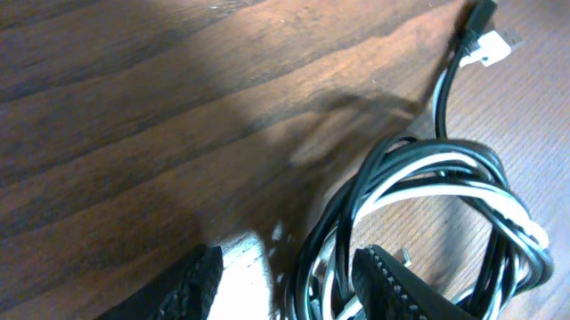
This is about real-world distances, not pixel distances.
range the point at x=427, y=223 to the point at x=64, y=32: 16.2 centimetres
depth offset the point at x=535, y=262 relative to the point at x=89, y=119: 4.5 centimetres
proximity winner the point at x=26, y=84 vs the point at x=471, y=78: the point at x=26, y=84
the point at x=403, y=234 depth value: 14.0 centimetres
the point at x=471, y=78 to the point at x=26, y=84 dist: 18.2 centimetres
